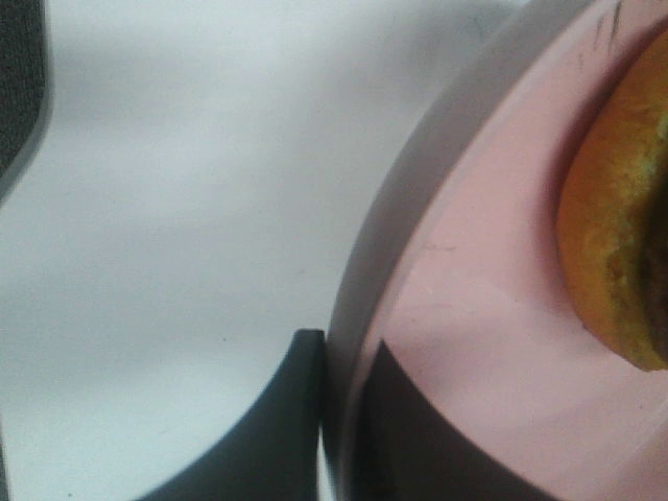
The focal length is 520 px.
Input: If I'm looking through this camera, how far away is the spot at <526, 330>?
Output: The estimated depth of the spot at <526, 330> from the camera is 13.1 centimeters.
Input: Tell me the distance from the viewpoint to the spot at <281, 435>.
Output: Looking through the camera, the spot at <281, 435> is about 7.4 centimeters away.
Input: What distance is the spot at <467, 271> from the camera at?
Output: The camera's distance to the spot at <467, 271> comes out to 11.5 centimeters.
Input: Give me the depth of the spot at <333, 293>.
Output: Measured from the camera, the spot at <333, 293> is 24.9 centimeters away.
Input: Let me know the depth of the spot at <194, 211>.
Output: From the look of it, the spot at <194, 211> is 19.4 centimeters from the camera.
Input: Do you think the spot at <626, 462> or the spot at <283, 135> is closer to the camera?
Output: Looking at the spot at <626, 462> and the spot at <283, 135>, the camera sits closer to the spot at <626, 462>.
